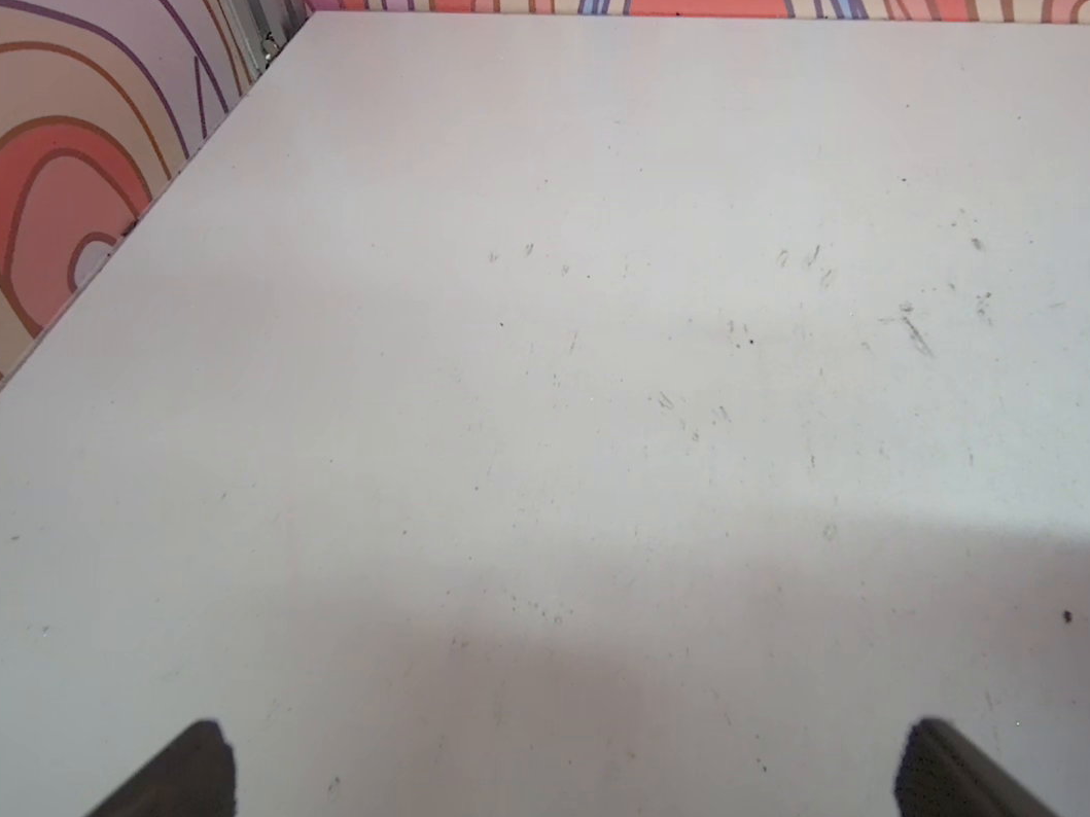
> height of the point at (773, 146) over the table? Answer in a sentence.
Its height is 0.0 in.
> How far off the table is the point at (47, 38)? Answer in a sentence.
Its height is 1.6 in.
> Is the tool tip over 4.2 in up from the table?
No
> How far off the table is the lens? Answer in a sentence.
It's 6.8 in up.
